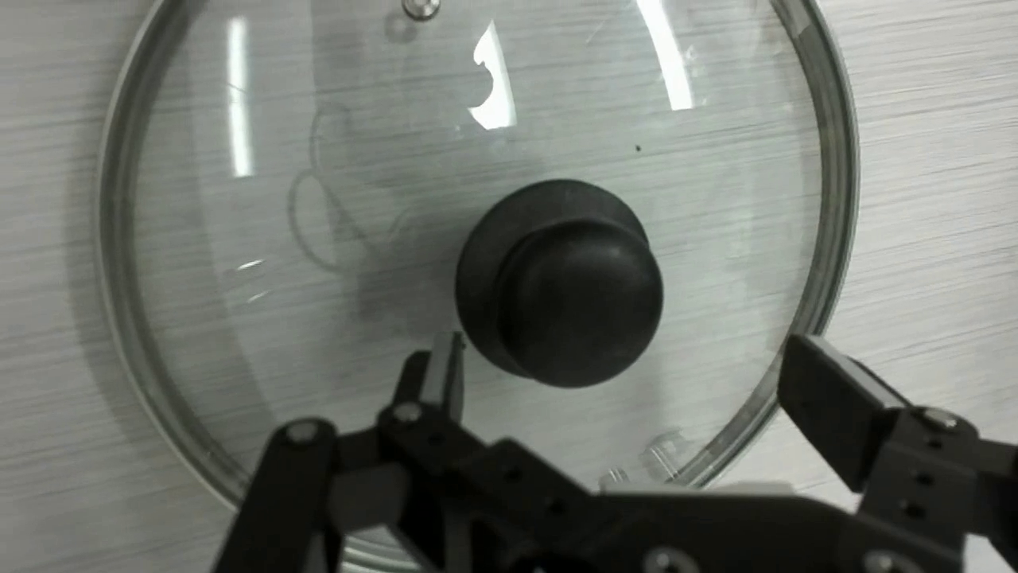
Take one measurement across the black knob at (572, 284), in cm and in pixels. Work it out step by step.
Physical size ~ 5.6 cm
Edge pixels: (463, 252), (661, 311)
Size in pixels = sqrt((661 - 463)**2 + (311 - 252)**2) = 207 px
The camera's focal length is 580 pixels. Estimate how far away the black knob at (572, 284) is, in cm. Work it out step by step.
Depth = focal length * physical size / size in pixels = 580 * 5.6 / 207 = 15.7 cm
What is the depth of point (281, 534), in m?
0.084
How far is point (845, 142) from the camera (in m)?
0.210
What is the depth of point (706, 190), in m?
0.218
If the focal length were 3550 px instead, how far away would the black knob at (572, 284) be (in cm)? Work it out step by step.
Depth = focal length * physical size / size in pixels = 3550 * 5.6 / 207 = 96.0 cm
